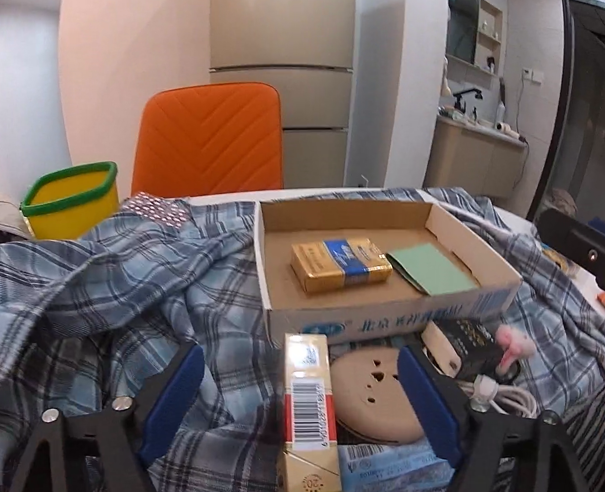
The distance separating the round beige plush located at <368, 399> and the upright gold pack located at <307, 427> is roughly 5.8 cm.
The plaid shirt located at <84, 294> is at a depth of 14.4 cm.
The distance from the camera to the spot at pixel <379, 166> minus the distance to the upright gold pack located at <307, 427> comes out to 123.3 cm.
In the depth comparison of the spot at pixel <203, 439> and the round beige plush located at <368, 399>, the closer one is the spot at pixel <203, 439>.
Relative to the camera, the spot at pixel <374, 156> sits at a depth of 136.8 cm.
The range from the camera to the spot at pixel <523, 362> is 18.6 cm.
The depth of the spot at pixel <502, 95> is 149.8 cm.
